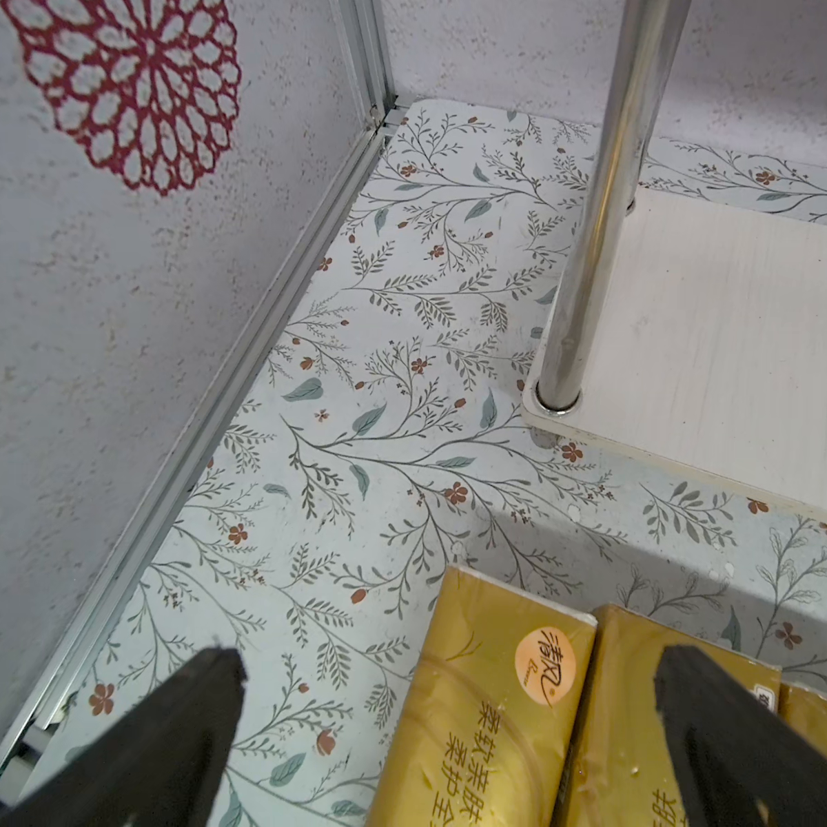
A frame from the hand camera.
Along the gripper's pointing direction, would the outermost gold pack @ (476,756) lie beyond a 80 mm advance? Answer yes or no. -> no
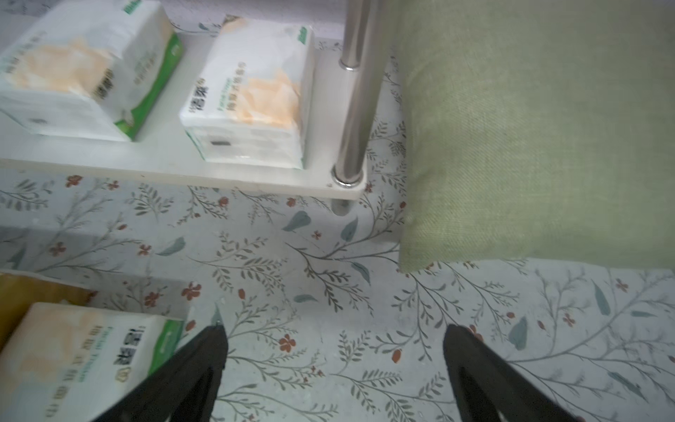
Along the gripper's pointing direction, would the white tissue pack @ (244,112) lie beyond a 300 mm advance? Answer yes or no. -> no
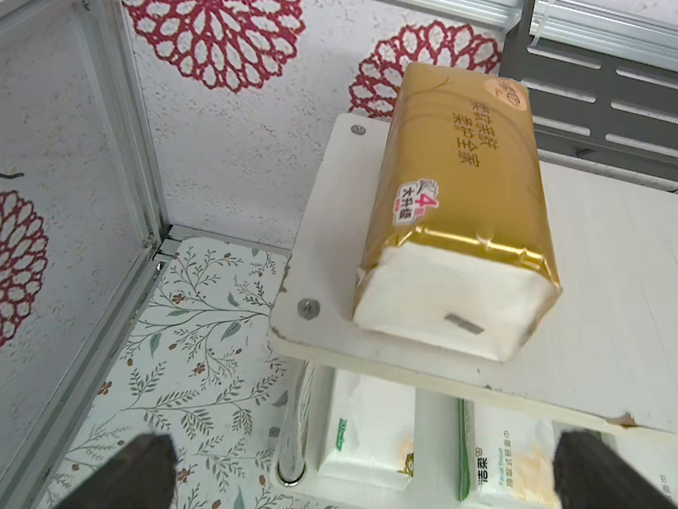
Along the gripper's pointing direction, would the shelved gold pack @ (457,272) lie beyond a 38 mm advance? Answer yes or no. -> yes
